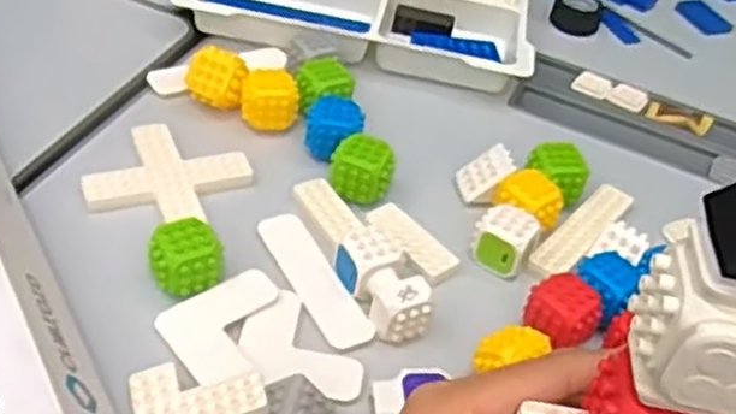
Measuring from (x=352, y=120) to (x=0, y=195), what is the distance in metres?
0.22

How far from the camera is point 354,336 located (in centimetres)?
51.2

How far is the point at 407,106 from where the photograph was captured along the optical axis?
27.09 inches

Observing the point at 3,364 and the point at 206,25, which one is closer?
the point at 3,364

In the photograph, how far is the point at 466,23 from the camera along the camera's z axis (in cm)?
76.3

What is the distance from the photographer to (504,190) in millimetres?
585

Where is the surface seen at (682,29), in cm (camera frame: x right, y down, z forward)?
(27.9, -15.7, 83.7)

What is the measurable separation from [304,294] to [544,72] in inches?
12.63

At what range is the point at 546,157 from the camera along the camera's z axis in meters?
0.60

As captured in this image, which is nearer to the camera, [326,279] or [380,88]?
[326,279]

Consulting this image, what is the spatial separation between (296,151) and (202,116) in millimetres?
76

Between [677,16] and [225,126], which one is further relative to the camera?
[677,16]

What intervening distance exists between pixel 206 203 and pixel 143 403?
15.4 cm

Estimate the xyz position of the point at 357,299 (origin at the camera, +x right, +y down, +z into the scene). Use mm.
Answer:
(-6, 52, 529)

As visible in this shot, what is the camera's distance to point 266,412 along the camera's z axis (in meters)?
0.45

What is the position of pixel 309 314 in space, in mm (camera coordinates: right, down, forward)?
(-33, 60, 520)

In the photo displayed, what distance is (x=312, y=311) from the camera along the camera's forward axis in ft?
1.71

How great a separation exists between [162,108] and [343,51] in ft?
0.46

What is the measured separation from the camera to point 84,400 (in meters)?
0.42

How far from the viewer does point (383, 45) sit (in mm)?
705

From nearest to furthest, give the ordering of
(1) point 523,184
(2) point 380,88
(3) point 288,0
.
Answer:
(1) point 523,184 < (2) point 380,88 < (3) point 288,0

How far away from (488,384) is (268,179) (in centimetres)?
33.2

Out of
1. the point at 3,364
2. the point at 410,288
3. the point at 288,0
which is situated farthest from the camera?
the point at 288,0
